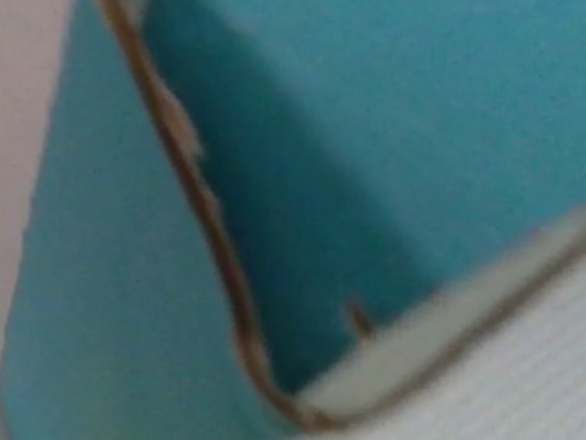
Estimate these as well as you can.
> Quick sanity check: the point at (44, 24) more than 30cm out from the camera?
Nope.
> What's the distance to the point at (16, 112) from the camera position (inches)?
6.9in.
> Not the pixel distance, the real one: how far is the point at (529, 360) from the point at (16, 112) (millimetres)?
138mm.
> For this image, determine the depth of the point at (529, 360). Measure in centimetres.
19.7cm.
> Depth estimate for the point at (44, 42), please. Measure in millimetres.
186mm.
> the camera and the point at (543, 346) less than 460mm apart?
Yep.
